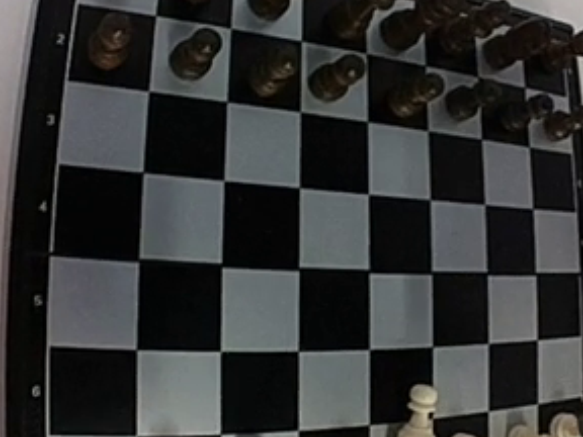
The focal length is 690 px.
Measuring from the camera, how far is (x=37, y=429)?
0.735 ft

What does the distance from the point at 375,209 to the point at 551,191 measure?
107 millimetres

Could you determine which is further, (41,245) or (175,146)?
(175,146)

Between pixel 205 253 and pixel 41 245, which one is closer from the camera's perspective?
pixel 41 245

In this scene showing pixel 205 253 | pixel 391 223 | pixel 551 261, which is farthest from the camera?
pixel 551 261

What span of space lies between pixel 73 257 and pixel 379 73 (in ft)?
0.503

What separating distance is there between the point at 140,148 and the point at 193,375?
8.6 centimetres

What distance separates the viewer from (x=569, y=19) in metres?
0.381

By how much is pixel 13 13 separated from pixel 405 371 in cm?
21.8

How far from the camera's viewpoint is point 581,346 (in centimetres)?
32.9

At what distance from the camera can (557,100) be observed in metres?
0.344

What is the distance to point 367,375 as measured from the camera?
0.277 metres

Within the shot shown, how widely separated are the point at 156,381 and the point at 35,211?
74 millimetres

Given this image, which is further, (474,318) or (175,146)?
(474,318)

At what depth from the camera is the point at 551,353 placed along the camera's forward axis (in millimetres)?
320

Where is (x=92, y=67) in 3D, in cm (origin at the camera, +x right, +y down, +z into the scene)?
(-7.6, -5.6, 24.8)

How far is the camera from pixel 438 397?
290mm

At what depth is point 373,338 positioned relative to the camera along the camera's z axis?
28.0 centimetres

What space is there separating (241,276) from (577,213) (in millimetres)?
187

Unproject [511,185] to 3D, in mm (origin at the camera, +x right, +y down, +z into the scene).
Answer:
(106, -15, 322)

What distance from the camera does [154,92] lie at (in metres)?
0.257

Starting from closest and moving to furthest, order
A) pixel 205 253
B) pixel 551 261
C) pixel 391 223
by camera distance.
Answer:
pixel 205 253 < pixel 391 223 < pixel 551 261

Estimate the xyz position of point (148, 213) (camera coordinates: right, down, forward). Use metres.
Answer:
(-0.052, -0.001, 0.250)
